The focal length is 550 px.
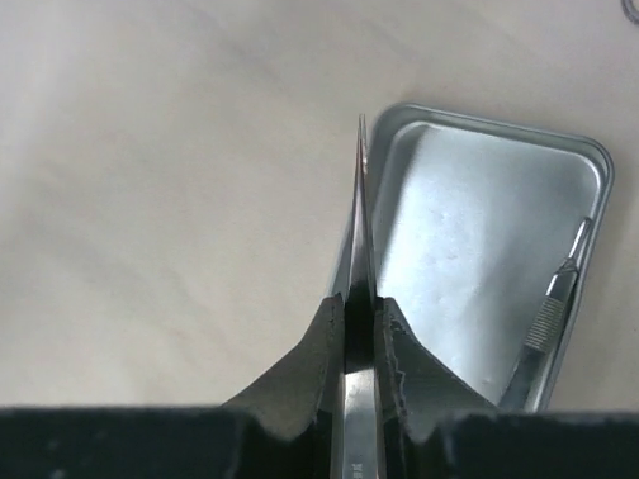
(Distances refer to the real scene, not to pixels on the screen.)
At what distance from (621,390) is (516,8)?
15.4 cm

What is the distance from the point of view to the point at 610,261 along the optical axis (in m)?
0.20

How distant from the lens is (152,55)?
27.8 centimetres

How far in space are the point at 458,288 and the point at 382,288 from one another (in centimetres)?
3.2

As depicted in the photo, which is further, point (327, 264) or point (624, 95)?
point (327, 264)

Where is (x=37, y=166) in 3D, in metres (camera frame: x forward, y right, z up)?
(0.307, -0.150, 0.039)

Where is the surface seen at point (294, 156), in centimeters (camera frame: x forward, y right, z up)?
(24.9, -1.0, 3.7)

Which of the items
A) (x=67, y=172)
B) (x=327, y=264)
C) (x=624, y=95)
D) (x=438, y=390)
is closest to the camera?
(x=438, y=390)

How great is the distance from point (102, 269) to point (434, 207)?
0.17 metres

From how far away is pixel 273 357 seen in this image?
0.828 ft

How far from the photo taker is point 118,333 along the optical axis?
286mm

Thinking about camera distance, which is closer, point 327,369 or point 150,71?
point 327,369

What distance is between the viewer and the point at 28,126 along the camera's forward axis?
30.9 cm

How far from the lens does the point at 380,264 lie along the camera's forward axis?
9.15 inches

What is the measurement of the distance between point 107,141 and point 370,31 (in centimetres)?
14.6

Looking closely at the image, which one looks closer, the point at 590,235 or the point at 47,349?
the point at 590,235

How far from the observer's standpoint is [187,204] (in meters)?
0.27

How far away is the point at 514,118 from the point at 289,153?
98mm

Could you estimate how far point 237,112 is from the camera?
26.0 cm

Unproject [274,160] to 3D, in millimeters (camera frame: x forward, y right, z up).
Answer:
(252, -20, 36)

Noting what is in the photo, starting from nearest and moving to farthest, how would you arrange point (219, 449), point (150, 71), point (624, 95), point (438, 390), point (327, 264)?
point (219, 449) < point (438, 390) < point (624, 95) < point (327, 264) < point (150, 71)

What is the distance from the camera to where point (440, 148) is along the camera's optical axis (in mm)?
223
